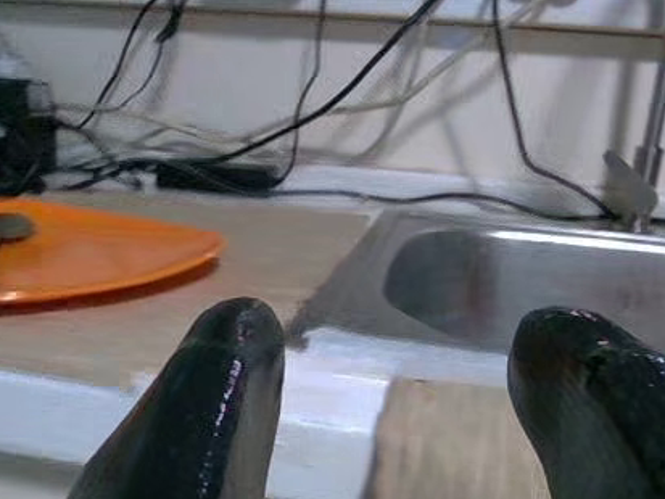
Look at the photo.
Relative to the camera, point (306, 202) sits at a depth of 739 millimetres.
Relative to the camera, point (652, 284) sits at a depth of 640 millimetres.
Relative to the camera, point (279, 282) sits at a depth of 408 millimetres.
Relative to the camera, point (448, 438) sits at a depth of 215 millimetres.
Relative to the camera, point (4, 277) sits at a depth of 351 millimetres.
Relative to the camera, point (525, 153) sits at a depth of 723 millimetres.
